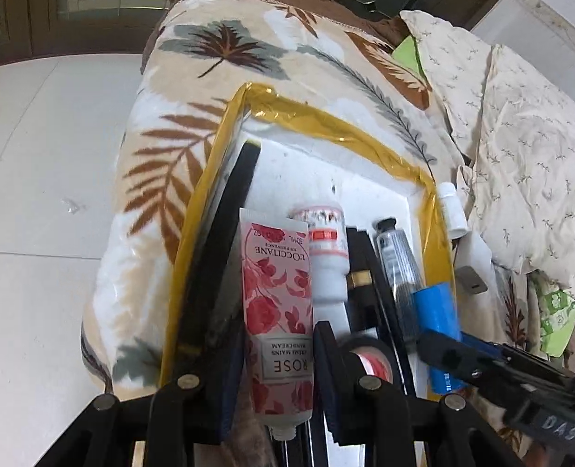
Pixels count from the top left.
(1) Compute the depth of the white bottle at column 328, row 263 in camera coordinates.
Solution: It's 16.0 cm away.
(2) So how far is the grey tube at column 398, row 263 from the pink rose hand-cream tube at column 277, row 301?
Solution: My estimate is 12.2 cm.
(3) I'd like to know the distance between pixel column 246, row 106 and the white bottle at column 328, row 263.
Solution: That's roughly 11.7 cm.
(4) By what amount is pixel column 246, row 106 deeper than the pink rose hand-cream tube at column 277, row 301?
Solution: Just about 6.2 cm.
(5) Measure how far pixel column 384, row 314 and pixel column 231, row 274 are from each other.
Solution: 10.8 cm or so.
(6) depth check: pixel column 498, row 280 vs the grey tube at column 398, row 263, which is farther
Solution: Pixel column 498, row 280 lies farther out.
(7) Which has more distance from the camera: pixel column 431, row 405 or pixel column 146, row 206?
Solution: Pixel column 146, row 206 lies farther out.
